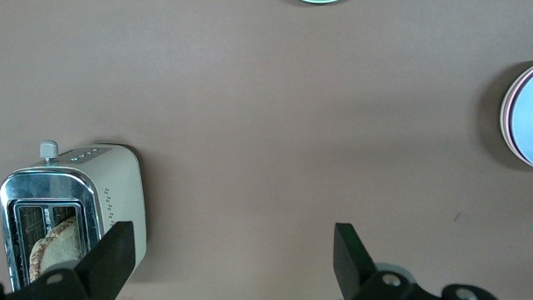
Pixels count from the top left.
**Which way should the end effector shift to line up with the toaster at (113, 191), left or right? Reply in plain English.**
The side of the gripper that the toaster at (113, 191) is on is the left.

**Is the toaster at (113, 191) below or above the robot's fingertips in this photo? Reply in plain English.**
The toaster at (113, 191) appears above the robot's fingertips in the photo.

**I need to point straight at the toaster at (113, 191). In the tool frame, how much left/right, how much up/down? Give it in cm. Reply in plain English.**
In the end effector's frame, pointing the fingers straight at the toaster at (113, 191) calls for a shift of 21.6 centimeters to the left and 9.2 centimeters down.

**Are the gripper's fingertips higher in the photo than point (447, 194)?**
No.

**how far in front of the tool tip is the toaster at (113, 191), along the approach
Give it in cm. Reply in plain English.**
In the gripper's forward direction, the gap from the tips to the toaster at (113, 191) measures 36.6 centimeters.

